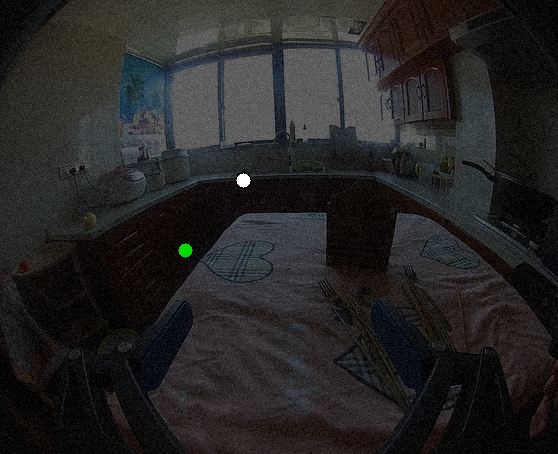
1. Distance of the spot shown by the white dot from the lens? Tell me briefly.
162.7 cm from the camera.
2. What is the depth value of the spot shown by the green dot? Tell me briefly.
About 149.8 cm.
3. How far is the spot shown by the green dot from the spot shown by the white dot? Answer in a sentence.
That's roughly 69.5 cm.
